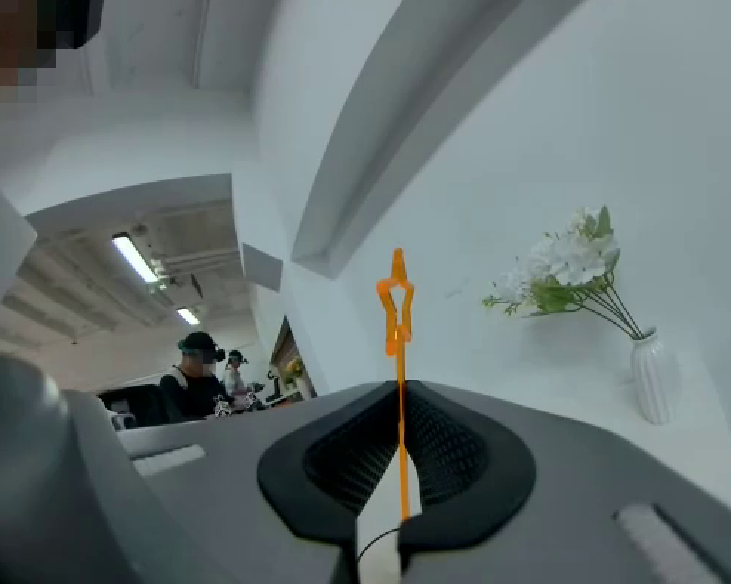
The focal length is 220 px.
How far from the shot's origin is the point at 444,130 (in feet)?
1.218

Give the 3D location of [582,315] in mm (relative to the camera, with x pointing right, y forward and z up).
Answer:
(341, 257, -46)

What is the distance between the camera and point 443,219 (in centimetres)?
44.5

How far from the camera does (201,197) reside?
3.847 ft

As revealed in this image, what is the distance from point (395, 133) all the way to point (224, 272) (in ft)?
14.121

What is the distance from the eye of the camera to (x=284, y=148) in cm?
74.4

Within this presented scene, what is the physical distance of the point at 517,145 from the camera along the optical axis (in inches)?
10.58

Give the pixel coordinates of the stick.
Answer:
(400, 345)

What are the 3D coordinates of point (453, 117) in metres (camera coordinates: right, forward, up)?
(0.166, 0.344, 0.349)

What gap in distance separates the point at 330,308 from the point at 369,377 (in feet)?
1.098

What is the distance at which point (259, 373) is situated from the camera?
16.530 ft

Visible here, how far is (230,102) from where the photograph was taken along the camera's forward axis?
1.251m

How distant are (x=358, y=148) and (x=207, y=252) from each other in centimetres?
331.5

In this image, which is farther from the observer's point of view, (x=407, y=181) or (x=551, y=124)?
(x=407, y=181)

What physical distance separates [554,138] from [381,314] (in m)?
0.664

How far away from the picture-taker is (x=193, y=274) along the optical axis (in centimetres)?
330.8

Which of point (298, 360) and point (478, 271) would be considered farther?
point (298, 360)

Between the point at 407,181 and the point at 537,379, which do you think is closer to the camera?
the point at 537,379
